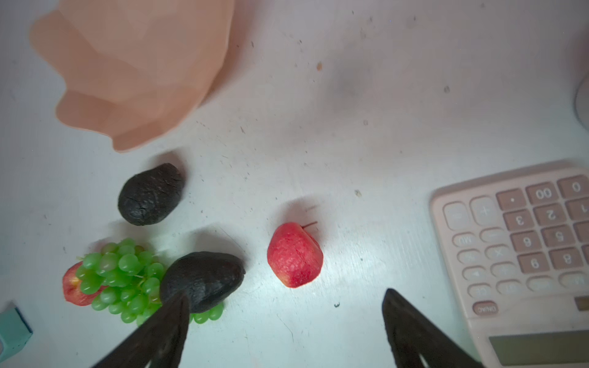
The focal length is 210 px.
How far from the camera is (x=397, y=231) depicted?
0.215m

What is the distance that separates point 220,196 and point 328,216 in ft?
0.447

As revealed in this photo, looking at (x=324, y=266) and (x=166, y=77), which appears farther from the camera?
(x=166, y=77)

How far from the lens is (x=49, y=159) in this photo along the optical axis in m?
0.335

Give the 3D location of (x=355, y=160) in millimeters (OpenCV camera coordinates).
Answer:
(77, -23, 222)

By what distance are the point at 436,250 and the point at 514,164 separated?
10.0cm

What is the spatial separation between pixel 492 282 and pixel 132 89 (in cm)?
43.7

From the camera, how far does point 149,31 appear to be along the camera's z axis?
10.57 inches

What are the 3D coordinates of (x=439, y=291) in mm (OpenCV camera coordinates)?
(158, 103, 209)

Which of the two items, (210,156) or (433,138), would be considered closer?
(433,138)

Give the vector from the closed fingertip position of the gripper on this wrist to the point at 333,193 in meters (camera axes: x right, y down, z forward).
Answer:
(0.056, -0.040, 0.135)

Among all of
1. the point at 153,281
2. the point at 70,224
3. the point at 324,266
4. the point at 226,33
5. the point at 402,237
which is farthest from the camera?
the point at 70,224

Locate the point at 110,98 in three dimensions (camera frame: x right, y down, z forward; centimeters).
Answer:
(-22.1, -10.1, 26.4)

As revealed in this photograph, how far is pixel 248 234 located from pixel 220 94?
16.7cm

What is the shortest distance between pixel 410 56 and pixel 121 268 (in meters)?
0.379

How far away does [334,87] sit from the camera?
0.223 metres

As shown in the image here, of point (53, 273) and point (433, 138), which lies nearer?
point (433, 138)

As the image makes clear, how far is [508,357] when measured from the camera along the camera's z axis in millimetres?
189

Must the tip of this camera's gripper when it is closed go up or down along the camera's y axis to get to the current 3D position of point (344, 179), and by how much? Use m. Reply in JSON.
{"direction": "up", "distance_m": 0.054}

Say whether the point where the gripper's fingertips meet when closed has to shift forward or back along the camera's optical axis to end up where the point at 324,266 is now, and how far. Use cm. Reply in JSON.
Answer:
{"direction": "forward", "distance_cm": 14.2}

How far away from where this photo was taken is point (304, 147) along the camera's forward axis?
23.4 cm

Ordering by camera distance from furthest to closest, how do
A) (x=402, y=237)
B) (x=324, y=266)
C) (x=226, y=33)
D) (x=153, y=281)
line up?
(x=153, y=281) > (x=324, y=266) > (x=402, y=237) > (x=226, y=33)

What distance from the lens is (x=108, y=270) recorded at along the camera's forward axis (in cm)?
23.6

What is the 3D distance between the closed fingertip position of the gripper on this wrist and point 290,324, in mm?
191

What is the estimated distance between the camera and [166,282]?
21.9 cm

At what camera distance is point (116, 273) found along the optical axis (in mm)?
241

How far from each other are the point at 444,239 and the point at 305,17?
0.838 ft
